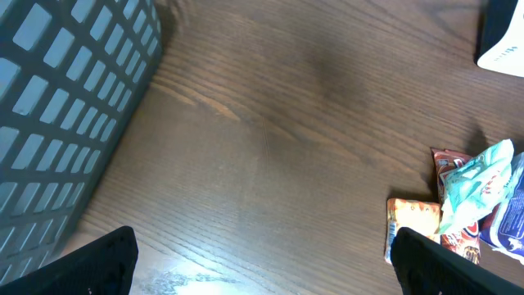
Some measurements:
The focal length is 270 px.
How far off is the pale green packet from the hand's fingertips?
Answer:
Something like 12.0in.
